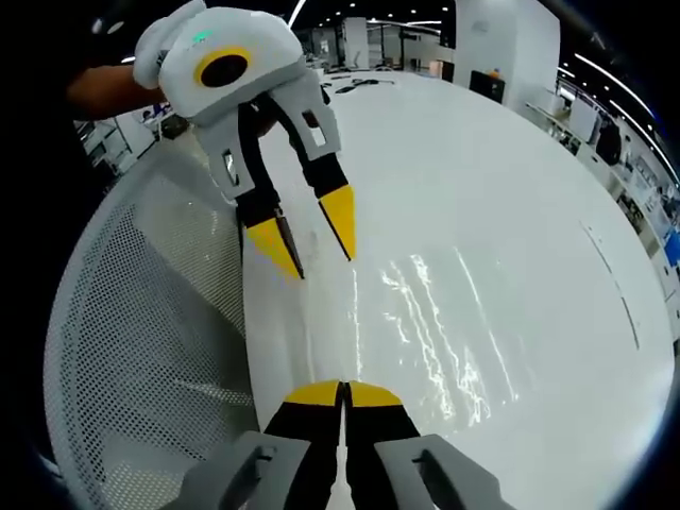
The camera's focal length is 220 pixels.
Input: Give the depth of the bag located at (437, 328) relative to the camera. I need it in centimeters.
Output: 17.6 centimeters
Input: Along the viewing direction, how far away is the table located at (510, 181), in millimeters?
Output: 294 millimeters
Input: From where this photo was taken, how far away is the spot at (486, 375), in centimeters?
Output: 14.8 centimeters
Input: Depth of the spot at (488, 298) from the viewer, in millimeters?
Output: 186 millimeters
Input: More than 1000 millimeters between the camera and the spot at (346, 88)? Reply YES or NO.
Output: NO
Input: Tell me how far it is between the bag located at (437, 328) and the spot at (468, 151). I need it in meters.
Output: 0.378 meters
